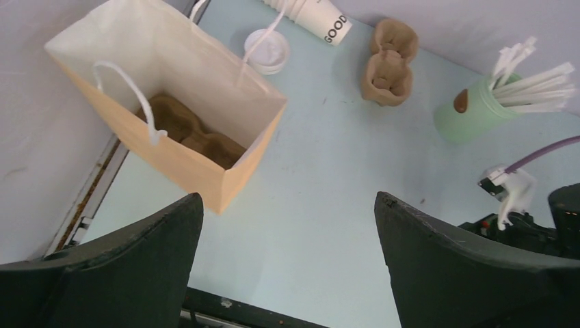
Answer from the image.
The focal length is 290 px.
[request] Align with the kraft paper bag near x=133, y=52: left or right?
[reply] left
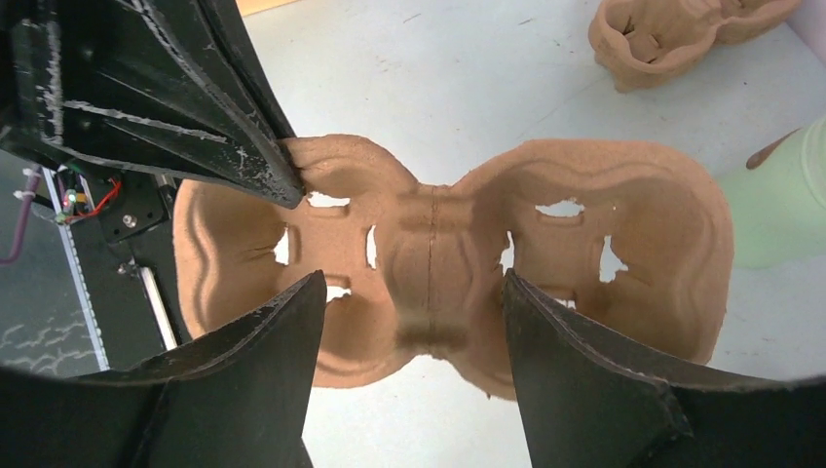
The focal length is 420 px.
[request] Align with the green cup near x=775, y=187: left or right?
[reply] right
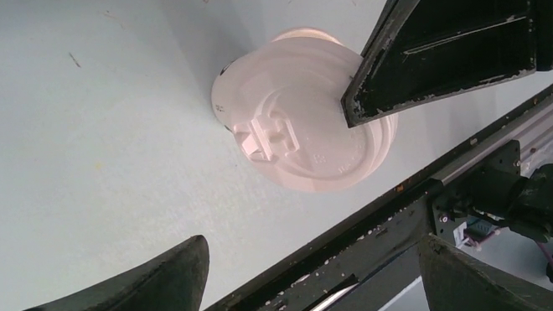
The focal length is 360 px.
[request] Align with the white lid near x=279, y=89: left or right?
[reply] left
